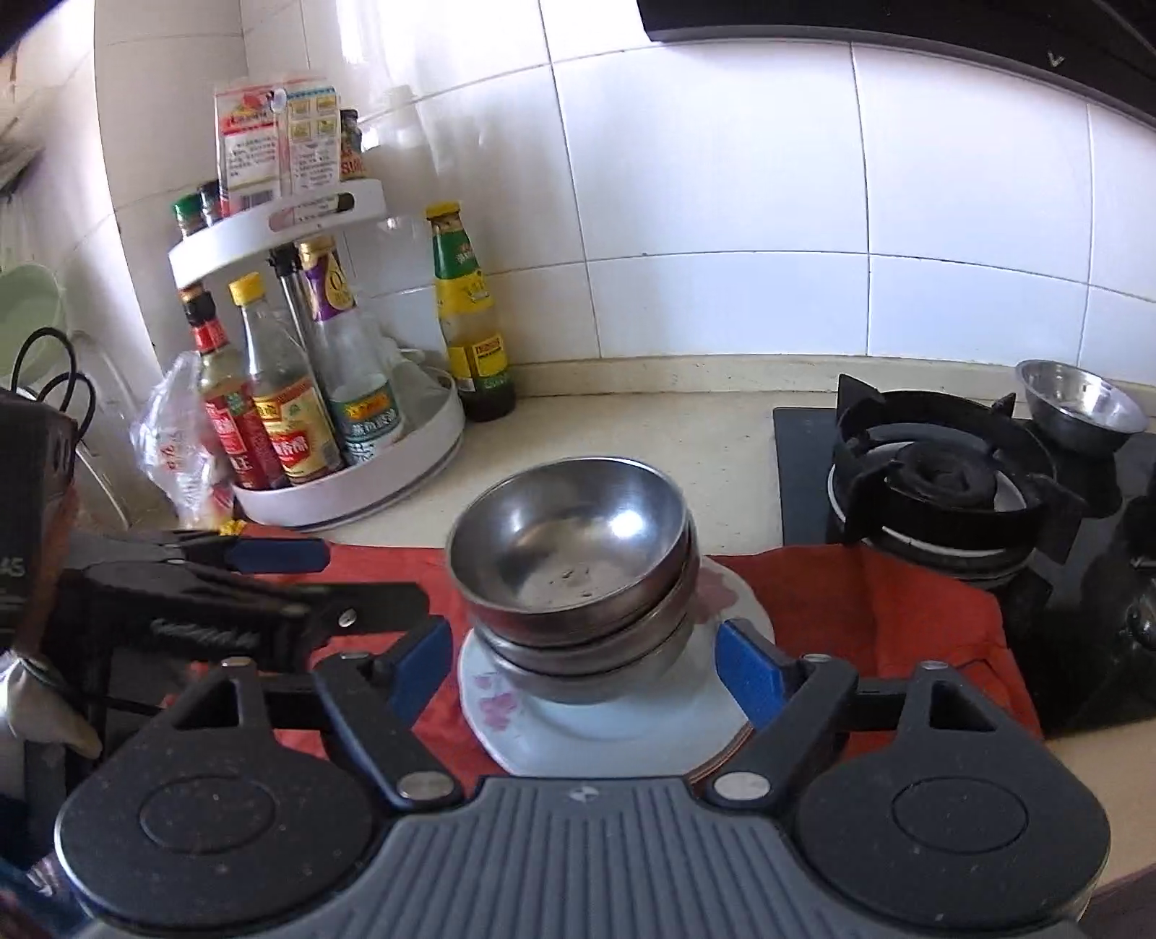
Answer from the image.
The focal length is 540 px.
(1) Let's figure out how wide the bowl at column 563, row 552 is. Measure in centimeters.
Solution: 10.3
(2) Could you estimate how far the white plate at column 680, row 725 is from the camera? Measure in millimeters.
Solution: 254
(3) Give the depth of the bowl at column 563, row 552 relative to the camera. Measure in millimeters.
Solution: 266
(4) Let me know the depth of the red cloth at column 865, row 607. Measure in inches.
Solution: 12.0
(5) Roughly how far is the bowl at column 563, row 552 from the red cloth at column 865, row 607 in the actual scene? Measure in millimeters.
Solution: 198
